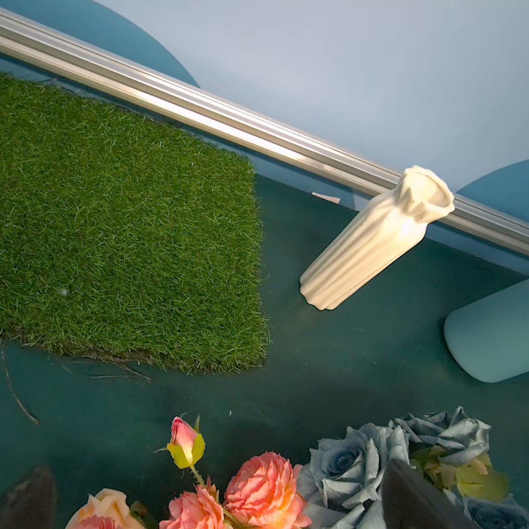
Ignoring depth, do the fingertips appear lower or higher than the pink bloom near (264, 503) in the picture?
higher

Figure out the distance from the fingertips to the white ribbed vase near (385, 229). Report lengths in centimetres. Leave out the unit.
26.2

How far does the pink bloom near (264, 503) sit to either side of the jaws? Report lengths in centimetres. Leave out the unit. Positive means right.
+3.5

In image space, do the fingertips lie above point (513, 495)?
yes

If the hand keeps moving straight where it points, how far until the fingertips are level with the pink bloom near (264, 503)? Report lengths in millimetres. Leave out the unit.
86

